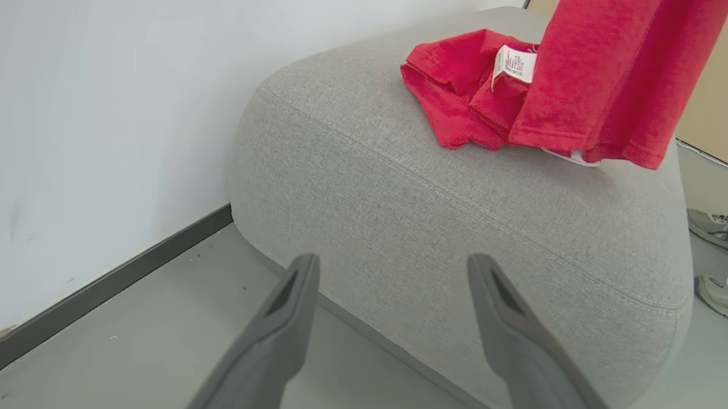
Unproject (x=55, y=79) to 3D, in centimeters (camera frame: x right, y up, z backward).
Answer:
(-28.4, 11.6, -36.2)

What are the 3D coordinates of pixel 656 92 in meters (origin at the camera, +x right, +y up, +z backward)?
(0.241, 0.093, -0.284)

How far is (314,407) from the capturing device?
0.491 metres

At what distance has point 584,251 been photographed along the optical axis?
311 mm

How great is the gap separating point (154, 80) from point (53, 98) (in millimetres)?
101

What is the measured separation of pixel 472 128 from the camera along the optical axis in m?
0.350

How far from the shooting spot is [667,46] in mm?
273

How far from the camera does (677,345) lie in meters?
0.308

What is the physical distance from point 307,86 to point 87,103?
220 millimetres

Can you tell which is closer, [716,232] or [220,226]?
[220,226]

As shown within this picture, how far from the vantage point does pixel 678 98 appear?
0.903ft

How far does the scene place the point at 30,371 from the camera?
18.05 inches

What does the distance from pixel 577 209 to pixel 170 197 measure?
0.524 metres

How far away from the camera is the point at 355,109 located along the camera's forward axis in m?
0.396

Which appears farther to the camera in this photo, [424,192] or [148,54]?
[148,54]

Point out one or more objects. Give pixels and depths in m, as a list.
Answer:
- clothing (601, 62): 0.284 m
- seat (448, 215): 0.344 m

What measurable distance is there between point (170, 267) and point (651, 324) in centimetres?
62.8

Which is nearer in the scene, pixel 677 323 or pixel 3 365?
pixel 677 323
